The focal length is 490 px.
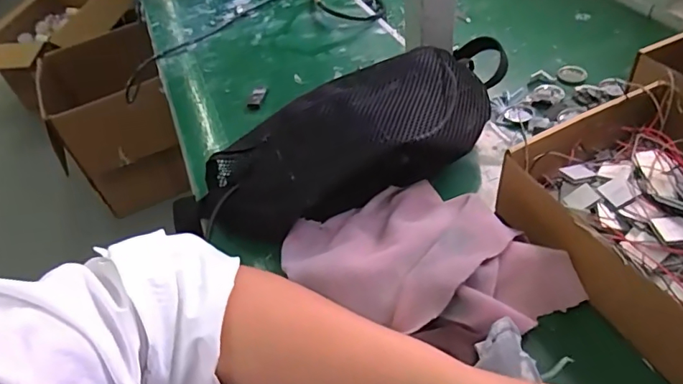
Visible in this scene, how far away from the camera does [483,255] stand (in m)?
0.329

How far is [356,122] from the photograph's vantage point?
40.7 centimetres

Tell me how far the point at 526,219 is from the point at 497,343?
0.403 feet

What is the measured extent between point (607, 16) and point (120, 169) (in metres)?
1.289

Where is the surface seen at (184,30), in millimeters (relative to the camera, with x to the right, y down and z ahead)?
(-238, -245, 738)

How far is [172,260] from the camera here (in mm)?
306

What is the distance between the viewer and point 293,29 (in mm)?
696

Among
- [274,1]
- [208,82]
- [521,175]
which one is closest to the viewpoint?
[521,175]

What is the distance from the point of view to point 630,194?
33.4 centimetres

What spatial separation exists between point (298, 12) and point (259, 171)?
1.341 feet

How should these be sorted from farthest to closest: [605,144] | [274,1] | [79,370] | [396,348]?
[274,1], [605,144], [396,348], [79,370]

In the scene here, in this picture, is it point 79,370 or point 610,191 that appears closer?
point 79,370

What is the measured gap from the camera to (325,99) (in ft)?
1.361

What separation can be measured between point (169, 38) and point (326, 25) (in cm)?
23.0

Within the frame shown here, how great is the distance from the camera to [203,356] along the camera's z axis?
286 mm

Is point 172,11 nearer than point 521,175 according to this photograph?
No

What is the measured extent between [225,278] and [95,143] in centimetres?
123.2

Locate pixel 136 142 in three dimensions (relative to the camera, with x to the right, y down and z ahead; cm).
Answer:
(-58.3, -14.1, 138.4)

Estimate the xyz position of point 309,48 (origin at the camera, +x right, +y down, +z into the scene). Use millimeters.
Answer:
(-42, -192, 649)

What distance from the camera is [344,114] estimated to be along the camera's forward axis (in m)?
0.406

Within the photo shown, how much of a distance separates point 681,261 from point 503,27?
44.1cm

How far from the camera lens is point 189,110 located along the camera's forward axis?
1.904 feet

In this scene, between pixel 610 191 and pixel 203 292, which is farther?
pixel 610 191
